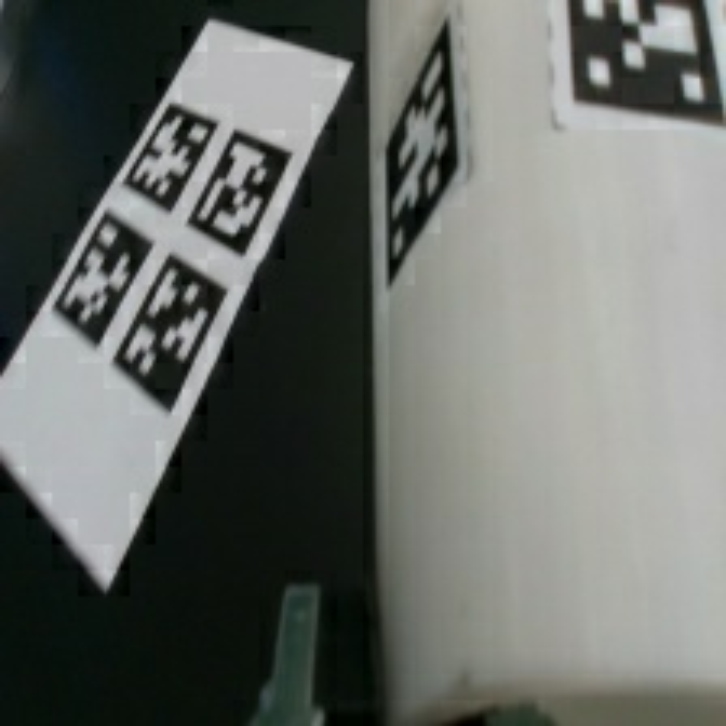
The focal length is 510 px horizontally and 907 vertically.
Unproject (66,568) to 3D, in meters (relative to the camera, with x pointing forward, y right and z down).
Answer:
(0.239, -0.141, 0.055)

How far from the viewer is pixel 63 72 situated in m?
0.408

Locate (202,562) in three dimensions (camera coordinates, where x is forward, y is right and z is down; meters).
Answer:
(0.222, -0.071, 0.050)

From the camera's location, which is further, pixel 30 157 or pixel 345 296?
pixel 30 157

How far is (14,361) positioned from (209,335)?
0.130 m

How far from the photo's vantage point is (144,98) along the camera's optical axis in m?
0.360

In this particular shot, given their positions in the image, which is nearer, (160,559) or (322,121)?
(160,559)

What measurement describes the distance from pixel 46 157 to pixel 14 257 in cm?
5.5

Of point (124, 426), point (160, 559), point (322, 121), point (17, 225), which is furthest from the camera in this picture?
point (17, 225)

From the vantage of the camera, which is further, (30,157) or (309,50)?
(30,157)

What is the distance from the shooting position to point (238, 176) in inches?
11.91

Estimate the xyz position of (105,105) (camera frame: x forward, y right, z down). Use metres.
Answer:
(0.371, -0.189, -0.102)

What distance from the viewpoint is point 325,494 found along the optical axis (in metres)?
0.217

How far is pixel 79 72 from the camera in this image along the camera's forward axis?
39.9 cm

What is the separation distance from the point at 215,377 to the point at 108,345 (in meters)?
0.073

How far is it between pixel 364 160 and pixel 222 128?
0.338 ft

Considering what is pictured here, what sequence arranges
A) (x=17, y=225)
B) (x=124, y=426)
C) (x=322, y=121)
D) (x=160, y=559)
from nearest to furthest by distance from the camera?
(x=160, y=559), (x=124, y=426), (x=322, y=121), (x=17, y=225)

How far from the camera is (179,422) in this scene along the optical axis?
0.821ft

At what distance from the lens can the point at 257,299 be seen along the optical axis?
10.41 inches

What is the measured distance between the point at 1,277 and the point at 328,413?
0.247 m

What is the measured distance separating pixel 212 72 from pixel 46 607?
21.2 cm

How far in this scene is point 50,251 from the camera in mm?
328

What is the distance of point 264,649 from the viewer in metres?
0.202
